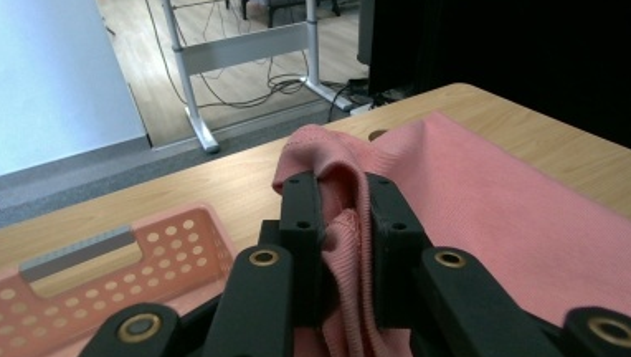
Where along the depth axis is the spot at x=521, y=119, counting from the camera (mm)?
565 mm.
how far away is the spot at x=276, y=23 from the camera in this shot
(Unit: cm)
323.7 cm.
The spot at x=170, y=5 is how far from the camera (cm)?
158.2 cm.
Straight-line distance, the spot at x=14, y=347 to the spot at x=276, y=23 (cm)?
334.2 cm.
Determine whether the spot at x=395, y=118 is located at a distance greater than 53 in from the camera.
No.
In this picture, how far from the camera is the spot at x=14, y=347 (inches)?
10.6 in.
